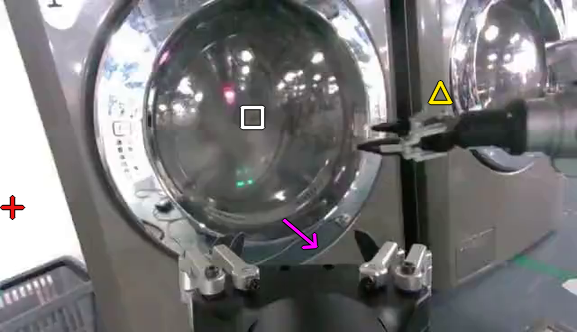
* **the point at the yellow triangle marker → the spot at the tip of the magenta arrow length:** 50 centimeters
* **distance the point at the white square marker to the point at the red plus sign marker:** 81 centimeters
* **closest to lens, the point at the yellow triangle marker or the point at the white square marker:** The point at the white square marker
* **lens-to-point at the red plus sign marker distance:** 85 centimeters
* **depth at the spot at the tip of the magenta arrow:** 61 centimeters
